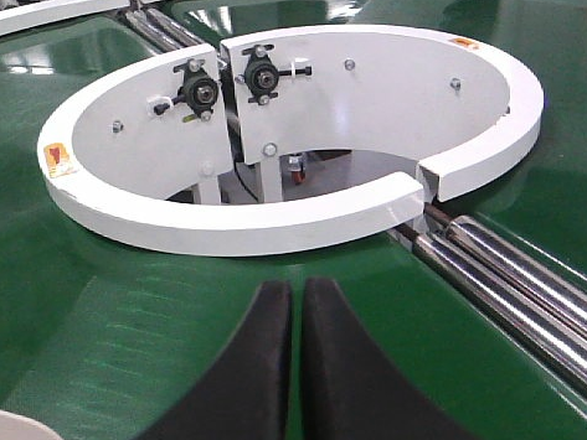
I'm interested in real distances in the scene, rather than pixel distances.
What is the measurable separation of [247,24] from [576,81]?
2.198 feet

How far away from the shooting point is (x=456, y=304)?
51.3 cm

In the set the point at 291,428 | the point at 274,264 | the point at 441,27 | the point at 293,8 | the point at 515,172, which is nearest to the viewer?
the point at 291,428

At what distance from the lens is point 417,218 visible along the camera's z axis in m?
0.63

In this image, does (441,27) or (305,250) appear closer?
(305,250)

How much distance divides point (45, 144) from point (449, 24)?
78.7cm

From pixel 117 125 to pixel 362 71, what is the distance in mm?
427

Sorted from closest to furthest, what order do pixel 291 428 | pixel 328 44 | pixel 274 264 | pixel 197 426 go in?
pixel 197 426
pixel 291 428
pixel 274 264
pixel 328 44

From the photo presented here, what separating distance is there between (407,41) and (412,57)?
2.8 centimetres

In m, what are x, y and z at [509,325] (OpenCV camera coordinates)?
(0.171, 0.083, 0.495)

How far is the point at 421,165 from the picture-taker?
624 mm

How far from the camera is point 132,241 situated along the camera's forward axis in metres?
0.60

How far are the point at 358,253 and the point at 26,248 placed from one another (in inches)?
13.10

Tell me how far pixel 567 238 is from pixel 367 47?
1.840 feet

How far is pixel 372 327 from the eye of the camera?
0.50m

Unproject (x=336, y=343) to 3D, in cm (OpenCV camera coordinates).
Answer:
(0.7, 2.0, 9.8)

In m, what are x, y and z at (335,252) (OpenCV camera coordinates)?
(0.040, 0.030, 0.579)

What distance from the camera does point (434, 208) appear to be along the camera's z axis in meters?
0.64

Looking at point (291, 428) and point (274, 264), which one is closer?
point (291, 428)

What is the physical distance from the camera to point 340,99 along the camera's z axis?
3.547ft

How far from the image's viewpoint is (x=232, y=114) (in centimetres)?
107.2

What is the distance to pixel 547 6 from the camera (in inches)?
46.85

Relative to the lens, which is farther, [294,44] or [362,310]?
[294,44]
